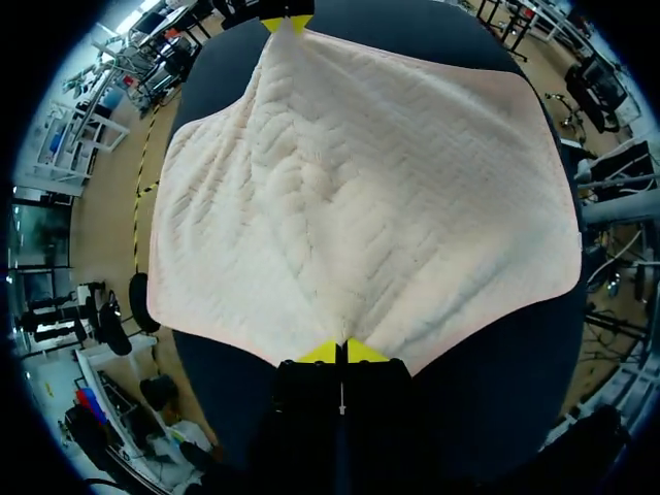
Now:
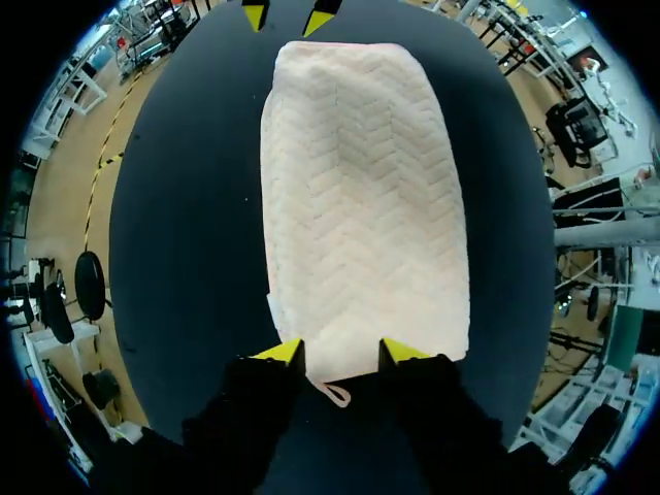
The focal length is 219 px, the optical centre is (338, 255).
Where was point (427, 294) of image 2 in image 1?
[429, 300]
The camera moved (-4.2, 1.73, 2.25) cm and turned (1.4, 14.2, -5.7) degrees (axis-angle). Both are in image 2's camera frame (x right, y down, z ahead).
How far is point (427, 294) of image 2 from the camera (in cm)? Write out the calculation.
Match in image 1: (429, 300)
Lens distortion: too large to triangulate
Depth by eye: about 16.1 cm
